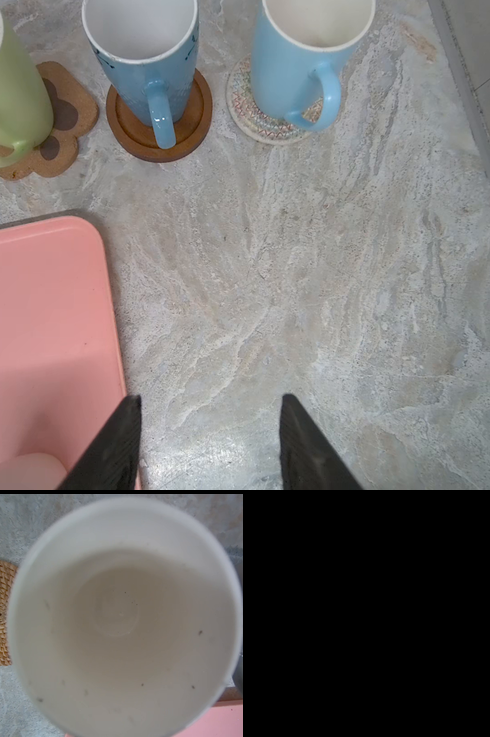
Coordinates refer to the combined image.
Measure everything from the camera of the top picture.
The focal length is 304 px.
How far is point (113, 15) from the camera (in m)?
0.236
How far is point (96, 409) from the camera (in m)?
0.270
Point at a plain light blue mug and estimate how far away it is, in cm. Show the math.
Location: (301, 55)
Edge pixels: (257, 16), (352, 53)
Apparent size = sqrt((352 - 257)^2 + (53 - 16)^2) = 102 px
True size: about 7.3 cm
Depth = focal length * true size / apparent size = 304 * 7.3 / 102 = 21.8 cm
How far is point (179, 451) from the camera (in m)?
0.266
